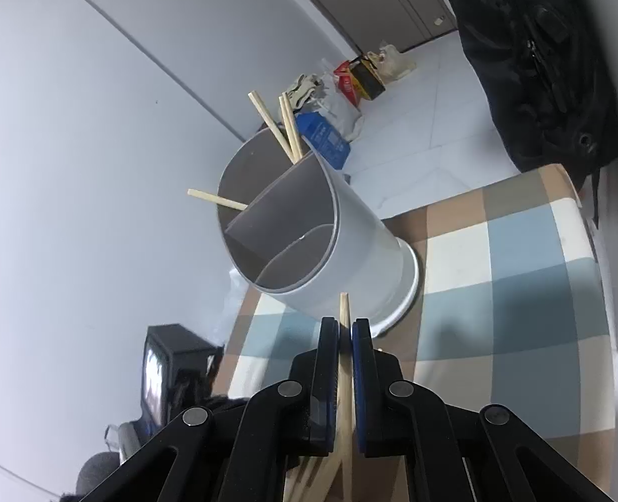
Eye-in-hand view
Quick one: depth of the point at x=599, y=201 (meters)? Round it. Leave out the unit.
0.37
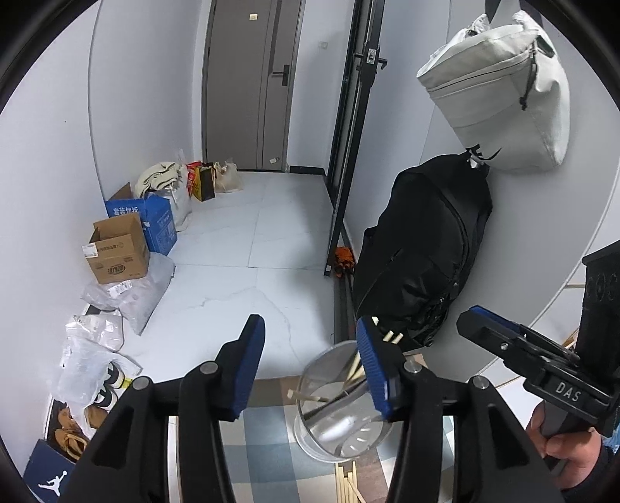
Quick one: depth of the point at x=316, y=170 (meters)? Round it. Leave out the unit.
2.29
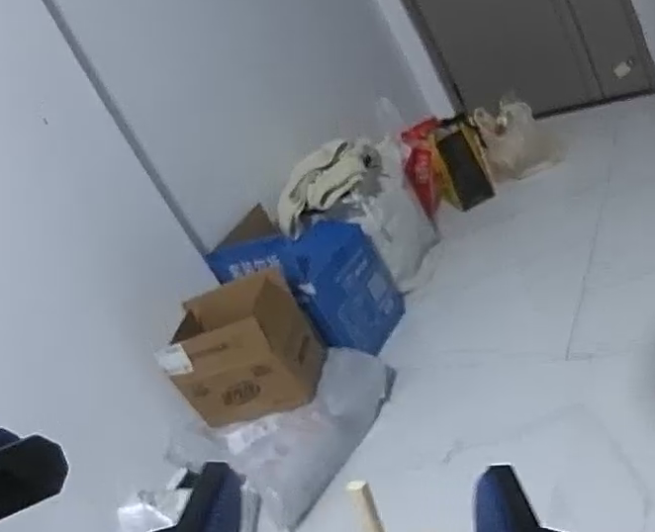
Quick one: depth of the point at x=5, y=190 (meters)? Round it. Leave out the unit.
1.05
